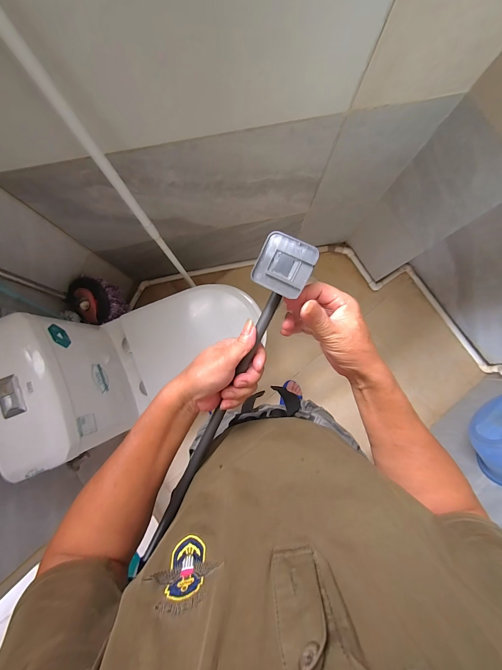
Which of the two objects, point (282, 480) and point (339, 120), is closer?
point (282, 480)

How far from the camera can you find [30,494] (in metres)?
0.757

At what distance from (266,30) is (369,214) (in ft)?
2.699

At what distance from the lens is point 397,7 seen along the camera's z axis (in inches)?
17.09

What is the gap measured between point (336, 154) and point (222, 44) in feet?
1.330

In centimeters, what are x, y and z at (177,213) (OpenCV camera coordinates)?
(-24.0, -39.9, 90.2)

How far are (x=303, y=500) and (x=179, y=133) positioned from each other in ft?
2.294

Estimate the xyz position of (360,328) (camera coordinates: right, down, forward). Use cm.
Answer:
(12.3, -0.7, 31.0)

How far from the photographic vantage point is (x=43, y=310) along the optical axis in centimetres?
88.3

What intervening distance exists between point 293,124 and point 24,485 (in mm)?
1159

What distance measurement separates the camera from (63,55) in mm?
401

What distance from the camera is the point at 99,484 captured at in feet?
1.013

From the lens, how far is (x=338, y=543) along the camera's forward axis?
229 mm

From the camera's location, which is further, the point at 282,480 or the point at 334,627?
the point at 282,480

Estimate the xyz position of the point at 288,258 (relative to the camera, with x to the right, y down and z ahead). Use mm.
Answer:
(41, -84, 302)

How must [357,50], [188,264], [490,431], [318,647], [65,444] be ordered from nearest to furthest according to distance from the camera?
[318,647] → [357,50] → [65,444] → [490,431] → [188,264]

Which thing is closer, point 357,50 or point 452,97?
point 357,50

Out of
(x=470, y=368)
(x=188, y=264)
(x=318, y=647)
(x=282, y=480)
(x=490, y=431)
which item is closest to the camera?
(x=318, y=647)

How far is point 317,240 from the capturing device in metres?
1.275

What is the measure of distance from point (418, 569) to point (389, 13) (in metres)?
0.737

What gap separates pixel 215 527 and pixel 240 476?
0.204 feet

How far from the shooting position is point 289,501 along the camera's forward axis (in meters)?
0.268

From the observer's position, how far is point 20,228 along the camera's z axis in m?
0.701
